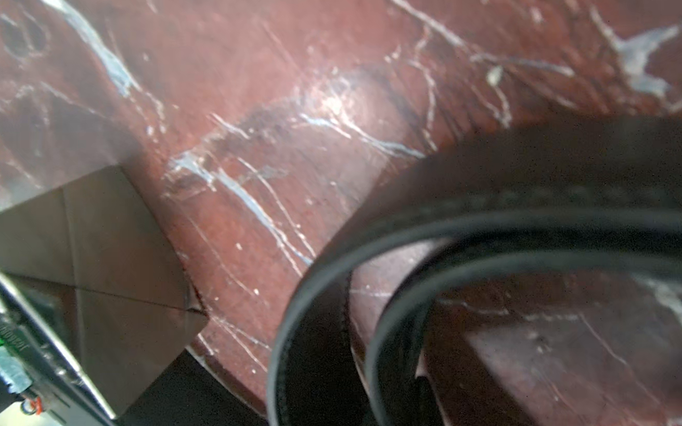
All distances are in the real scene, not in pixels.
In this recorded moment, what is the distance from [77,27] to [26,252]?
6.0cm

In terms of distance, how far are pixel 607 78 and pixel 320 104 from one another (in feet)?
0.19

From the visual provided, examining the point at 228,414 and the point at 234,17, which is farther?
the point at 228,414

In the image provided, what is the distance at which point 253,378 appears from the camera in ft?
0.55

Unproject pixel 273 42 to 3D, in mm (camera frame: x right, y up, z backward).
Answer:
(-15, 36, -82)

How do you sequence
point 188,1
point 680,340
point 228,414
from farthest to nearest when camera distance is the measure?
point 228,414 → point 188,1 → point 680,340

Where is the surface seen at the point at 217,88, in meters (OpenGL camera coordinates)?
(-0.031, 0.030, -0.096)

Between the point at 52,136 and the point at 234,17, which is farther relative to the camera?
the point at 52,136

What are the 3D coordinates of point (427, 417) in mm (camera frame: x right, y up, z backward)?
(20, -42, -77)

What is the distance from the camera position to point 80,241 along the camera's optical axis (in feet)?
0.40

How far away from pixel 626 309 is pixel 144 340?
0.15m

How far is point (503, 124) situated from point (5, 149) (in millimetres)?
195

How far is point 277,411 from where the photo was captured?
0.10 m

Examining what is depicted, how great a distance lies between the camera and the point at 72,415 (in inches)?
10.59

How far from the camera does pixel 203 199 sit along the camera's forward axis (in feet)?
0.40

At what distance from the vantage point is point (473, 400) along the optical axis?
0.350ft

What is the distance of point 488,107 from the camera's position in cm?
6.4

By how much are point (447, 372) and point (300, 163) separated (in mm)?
73

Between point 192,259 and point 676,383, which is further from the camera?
point 192,259

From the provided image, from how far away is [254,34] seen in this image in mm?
83

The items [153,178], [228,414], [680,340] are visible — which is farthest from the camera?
[228,414]

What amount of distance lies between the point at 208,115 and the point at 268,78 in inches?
0.98

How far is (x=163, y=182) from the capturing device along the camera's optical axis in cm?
12.8
